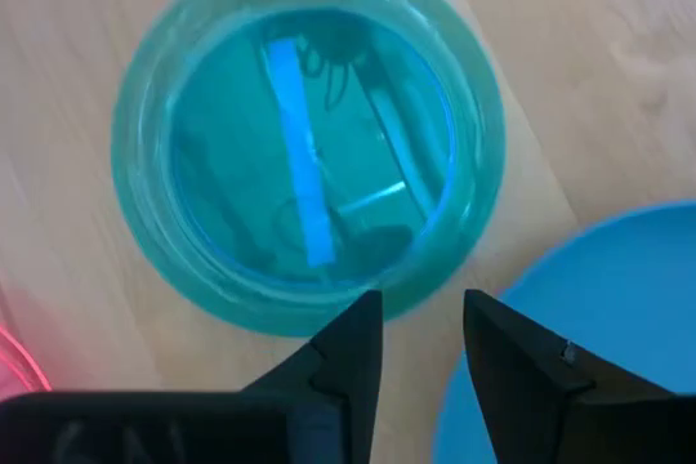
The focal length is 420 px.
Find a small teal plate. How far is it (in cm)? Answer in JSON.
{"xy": [231, 168], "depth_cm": 17.9}
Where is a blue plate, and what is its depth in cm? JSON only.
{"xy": [636, 337], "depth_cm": 17.2}
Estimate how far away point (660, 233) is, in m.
0.17
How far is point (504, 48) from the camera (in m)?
0.18
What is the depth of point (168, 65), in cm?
17.6
